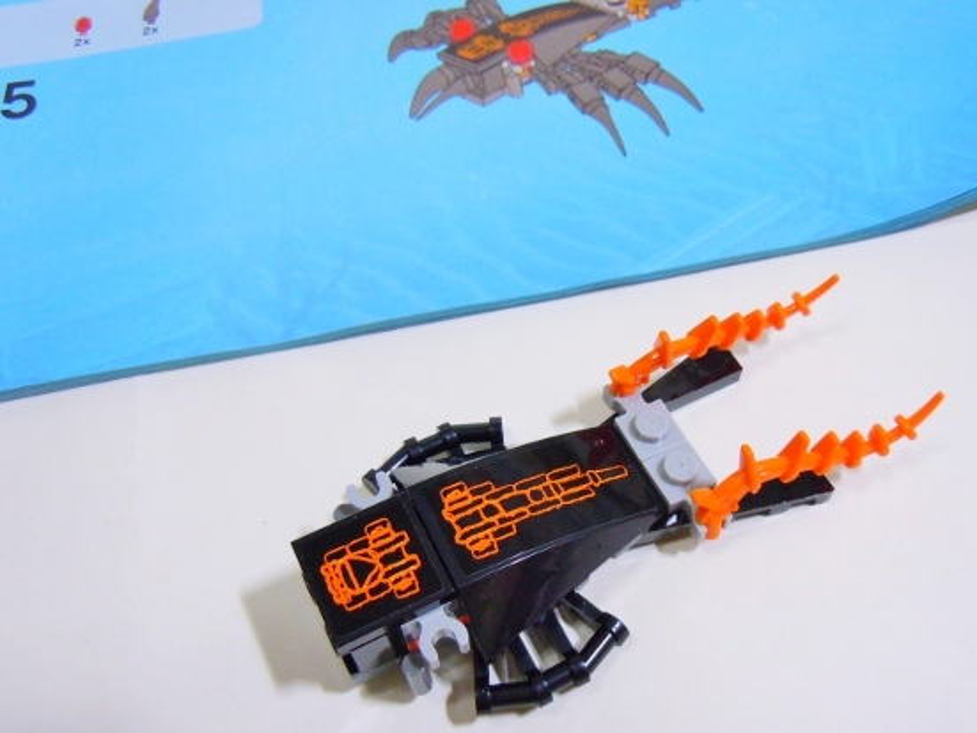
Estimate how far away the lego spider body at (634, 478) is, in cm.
14.2
